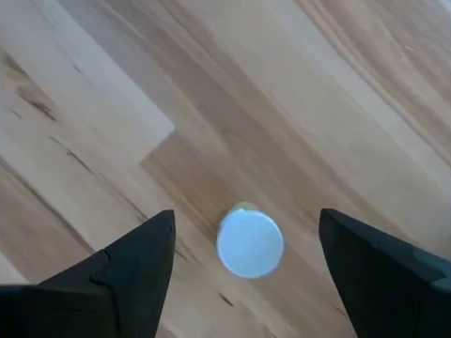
Compared to 5 centimeters, is the white cap wider?
Answer: no
How far away does the white cap sit from the point where this was shot in cm? Roughly is fine.
Answer: ~12 centimeters
